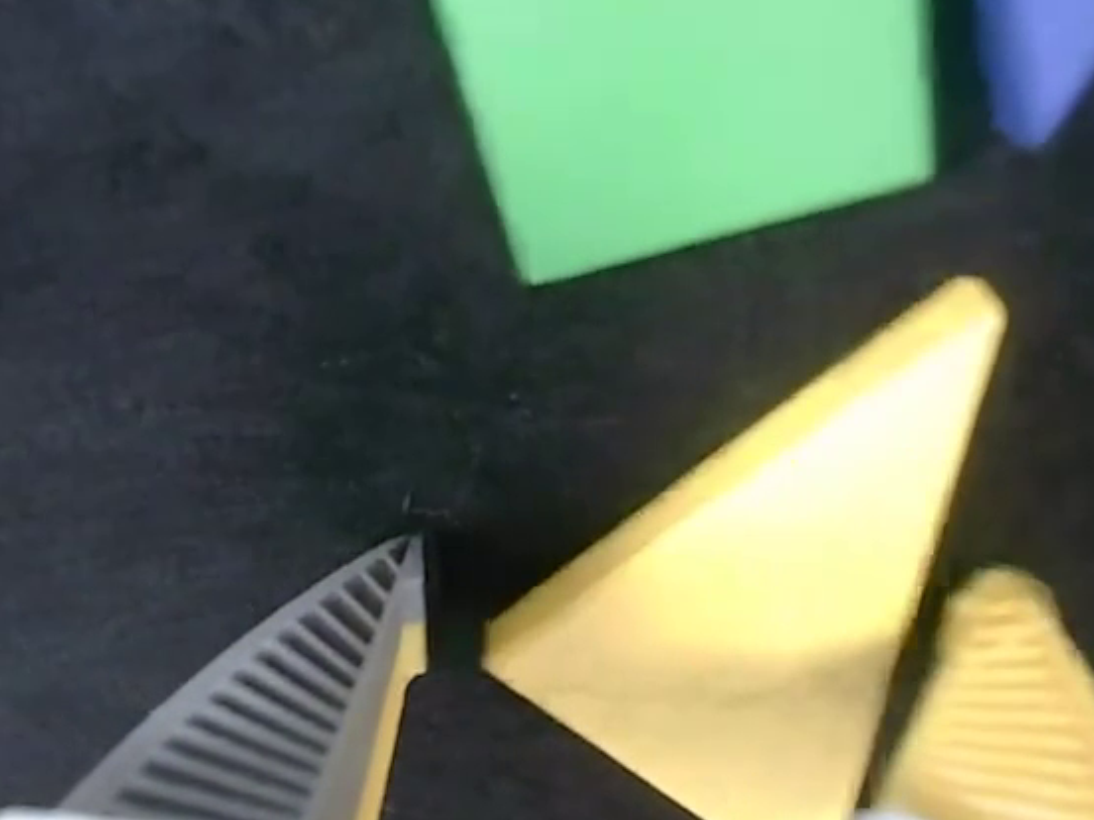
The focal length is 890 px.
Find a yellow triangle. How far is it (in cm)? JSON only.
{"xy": [718, 644], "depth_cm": 10.5}
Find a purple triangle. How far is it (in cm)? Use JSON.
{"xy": [1057, 10], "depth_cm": 6.8}
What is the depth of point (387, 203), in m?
0.09
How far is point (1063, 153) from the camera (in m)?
0.08
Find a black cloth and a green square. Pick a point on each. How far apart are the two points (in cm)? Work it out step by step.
Black cloth: pixel (209, 337), depth ≈ 10.1 cm
Green square: pixel (666, 100), depth ≈ 7.5 cm
Gap across the image ≈ 5.0 cm
Depth gap = 10.1 − 7.5 = 2.6 cm
Total distance = √(gap across the image² + depth gap²) = √(5.0² + 2.6²) = 5.6 cm
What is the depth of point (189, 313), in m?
0.10
